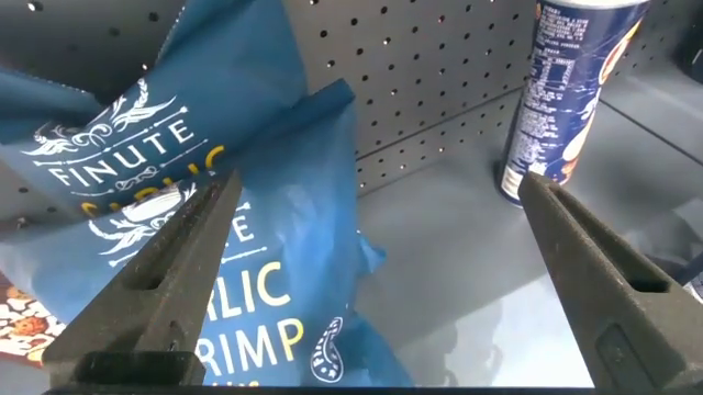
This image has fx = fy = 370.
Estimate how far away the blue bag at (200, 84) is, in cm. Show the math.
Physical size ≈ 14.4 cm
Edges: (34, 183), (290, 31)
Apparent size = sqrt((290 - 34)^2 + (183 - 31)^2) = 298 px
Depth = focal length * physical size / apparent size = 370 * 14.4 / 298 = 17.9 cm
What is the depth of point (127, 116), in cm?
15.6
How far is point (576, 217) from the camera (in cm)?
9.9
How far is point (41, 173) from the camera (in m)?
0.17
